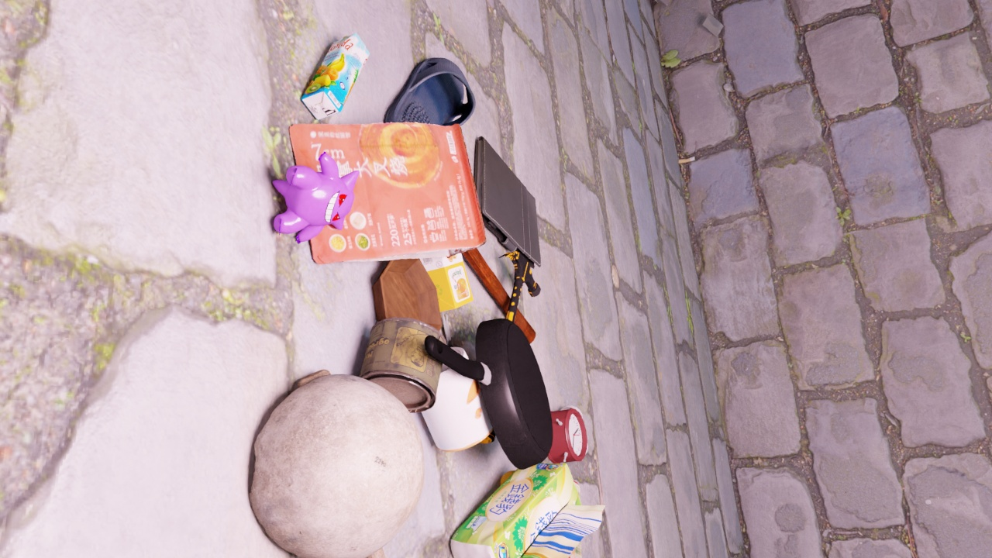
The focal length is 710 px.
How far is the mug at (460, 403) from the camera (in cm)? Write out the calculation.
Opposite edges: (443, 366), (467, 449)
True span ≈ 10.9 cm
Span in the image = √((467 - 443)² + (449 - 366)²) = 86 px
Distance = focal length × true span / span in the image = 710 × 10.9 / 86 = 90.0 cm
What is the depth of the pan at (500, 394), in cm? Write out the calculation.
Opposite edges: (427, 336), (528, 467)
True span ≈ 20.7 cm
Span in the image = √((528 - 427)² + (467 - 336)²) = 165 px
Distance = focal length × true span / span in the image = 710 × 20.7 / 165 = 89.1 cm
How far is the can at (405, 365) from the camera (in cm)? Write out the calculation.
Opposite edges: (410, 318), (410, 411)
True span ≈ 10.5 cm
Span in the image = 411 - 318 = 93 px
Distance = focal length × true span / span in the image = 710 × 10.5 / 93 = 80.2 cm
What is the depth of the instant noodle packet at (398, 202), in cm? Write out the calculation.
Opposite edges: (294, 162), (469, 162)
True span ≈ 20.8 cm
Span in the image = 469 - 294 = 175 px
Distance = focal length × true span / span in the image = 710 × 20.8 / 175 = 84.4 cm
